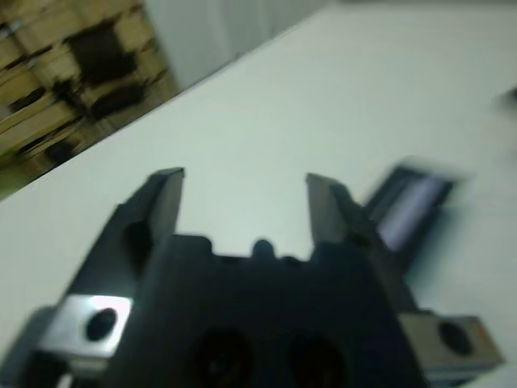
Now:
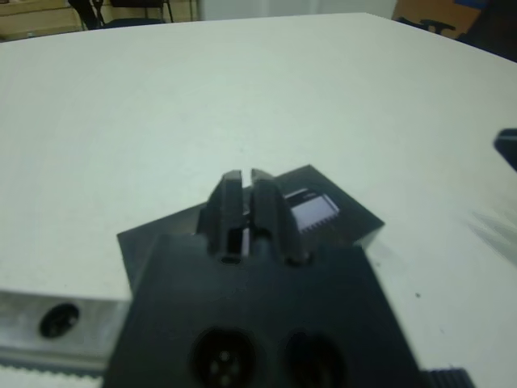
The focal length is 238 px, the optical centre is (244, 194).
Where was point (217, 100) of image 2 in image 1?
[285, 142]
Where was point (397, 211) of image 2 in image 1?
[465, 167]
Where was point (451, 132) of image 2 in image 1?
[462, 97]
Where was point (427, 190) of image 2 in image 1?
[474, 146]
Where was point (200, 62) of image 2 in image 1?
[243, 118]
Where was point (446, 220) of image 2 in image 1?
[497, 161]
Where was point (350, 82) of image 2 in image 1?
[364, 87]
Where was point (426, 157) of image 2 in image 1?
[458, 123]
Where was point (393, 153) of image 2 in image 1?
[435, 129]
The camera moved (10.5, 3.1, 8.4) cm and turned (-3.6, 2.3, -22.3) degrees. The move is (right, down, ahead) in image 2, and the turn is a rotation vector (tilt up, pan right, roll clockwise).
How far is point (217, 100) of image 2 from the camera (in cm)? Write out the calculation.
In image 1: (285, 142)
Lens distortion: small
With the camera's turn undone = (285, 142) rotated by (3.6, -2.3, 22.3) degrees = (296, 145)
Disparity in x = 296 − 217 = 79 px
Pixels from centre = 296 − 244 = 52 px
Depth = (focal length × move right − pixels from centre × move ahead) ÷ disparity = (238 × 10.5 − 52 × 8.4) ÷ 79 = (2499 − 436.8) ÷ 79 = 2062.2 ÷ 79 = 26.1 cm
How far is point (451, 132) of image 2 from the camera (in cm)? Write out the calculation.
In image 1: (462, 97)
Lens distortion: small
With the camera's turn undone = (462, 97) rotated by (3.6, -2.3, 22.3) degrees = (471, 171)
Disparity in y = 171 − 132 = 39 px
Pixels from centre = 171 − 194 = -23 px
Depth = (focal length × move down − pixels from centre × move ahead) ÷ disparity = (238 × 3.1 − (-23) × 8.4) ÷ 39 = (737.8 − (-193.2)) ÷ 39 = 931 ÷ 39 = 23.9 cm
